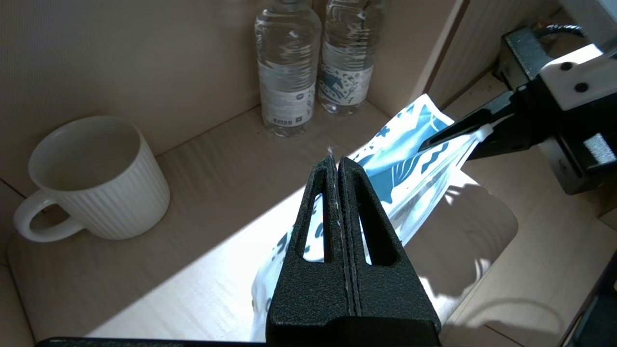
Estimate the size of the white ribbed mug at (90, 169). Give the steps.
Real size ≈ 11.4 cm
Endpoints: (89, 117), (92, 234)
Size in pixels = sqrt((92 - 89)^2 + (234 - 117)^2) = 117 px
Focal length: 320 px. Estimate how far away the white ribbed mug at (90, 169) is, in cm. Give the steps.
Depth = focal length * real size / size in pixels = 320 * 11.4 / 117 = 31.2 cm
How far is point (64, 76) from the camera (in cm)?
27.5
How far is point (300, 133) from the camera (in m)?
0.431
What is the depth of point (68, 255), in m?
0.316
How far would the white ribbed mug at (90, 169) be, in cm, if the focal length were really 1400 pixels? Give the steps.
Depth = focal length * real size / size in pixels = 1400 * 11.4 / 117 = 136.4 cm
